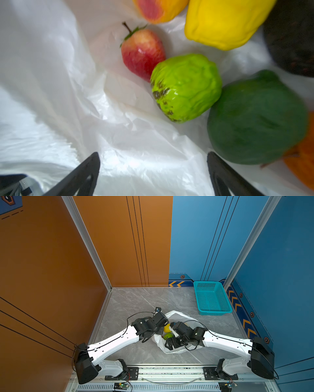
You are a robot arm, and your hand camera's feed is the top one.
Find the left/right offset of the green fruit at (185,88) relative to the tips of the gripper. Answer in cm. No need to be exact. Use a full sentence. Taken left-right from the claw, the green fruit at (185,88) is located 3cm to the right.
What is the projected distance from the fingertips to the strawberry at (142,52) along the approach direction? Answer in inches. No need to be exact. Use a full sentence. The remaining forward travel before the fingers are even with the strawberry at (142,52) is 3in.
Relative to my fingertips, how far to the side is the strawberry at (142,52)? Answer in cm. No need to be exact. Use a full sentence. The sideways correction needed to align the end effector with the strawberry at (142,52) is 1cm to the left.
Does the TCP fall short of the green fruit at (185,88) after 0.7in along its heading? Yes
